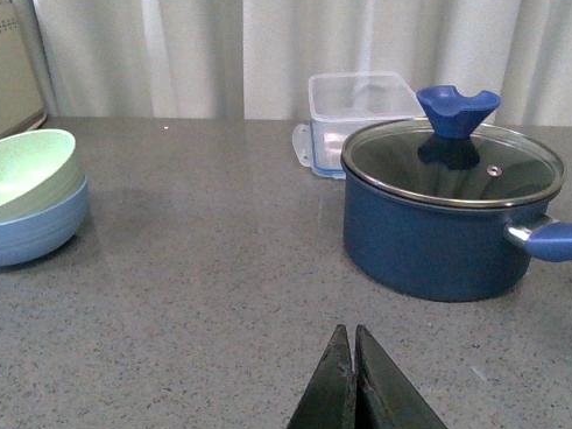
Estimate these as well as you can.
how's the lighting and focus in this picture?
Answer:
evenly lit and mostly sharp
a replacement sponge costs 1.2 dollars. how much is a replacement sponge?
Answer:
1.2 dollars
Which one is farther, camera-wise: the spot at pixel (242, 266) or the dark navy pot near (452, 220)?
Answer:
The spot at pixel (242, 266).
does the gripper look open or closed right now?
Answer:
it looks closed
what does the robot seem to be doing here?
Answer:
it's hard to tell, but it may be about to handle some kitchenware on a counter.
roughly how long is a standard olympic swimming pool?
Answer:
50 meters
